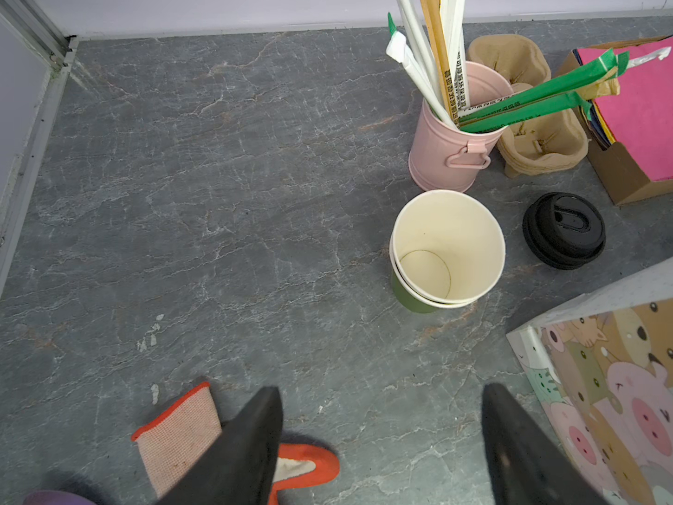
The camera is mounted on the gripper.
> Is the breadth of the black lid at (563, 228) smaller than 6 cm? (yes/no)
No.
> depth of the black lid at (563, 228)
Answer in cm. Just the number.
35.8
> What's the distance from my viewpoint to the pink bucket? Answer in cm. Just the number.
33.3
